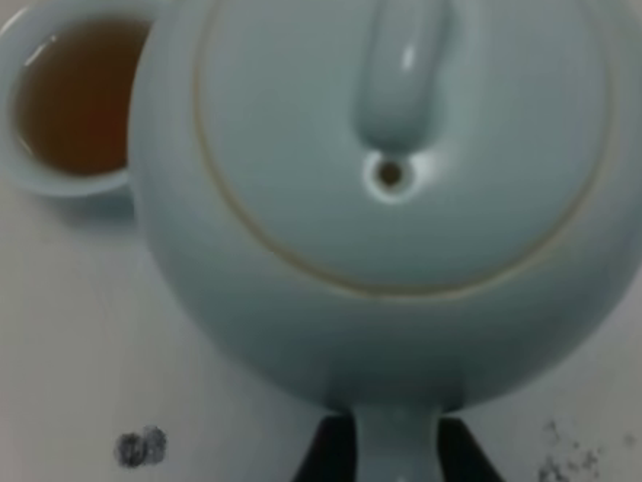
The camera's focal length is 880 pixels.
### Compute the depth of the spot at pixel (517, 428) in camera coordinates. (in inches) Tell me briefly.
Roughly 8.1 inches.

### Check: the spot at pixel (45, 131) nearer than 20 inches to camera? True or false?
true

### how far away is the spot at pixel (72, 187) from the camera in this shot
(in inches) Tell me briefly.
Around 8.2 inches.

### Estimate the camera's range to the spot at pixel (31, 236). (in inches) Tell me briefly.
Around 9.8 inches.

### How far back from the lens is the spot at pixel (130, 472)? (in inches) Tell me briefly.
About 8.8 inches from the camera.

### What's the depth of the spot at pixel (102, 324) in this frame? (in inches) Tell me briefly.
That's 9.3 inches.

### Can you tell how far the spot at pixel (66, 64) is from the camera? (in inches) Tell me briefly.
Its depth is about 9.0 inches.

